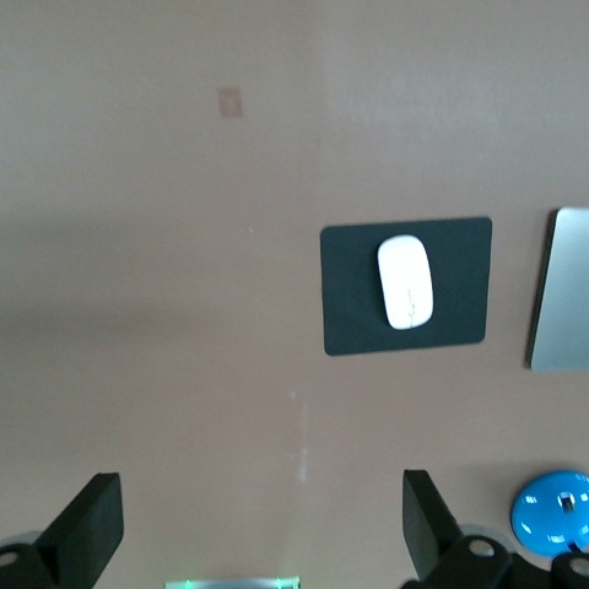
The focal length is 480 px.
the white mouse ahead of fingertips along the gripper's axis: 38.7 centimeters
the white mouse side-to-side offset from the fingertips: 13.5 centimeters right
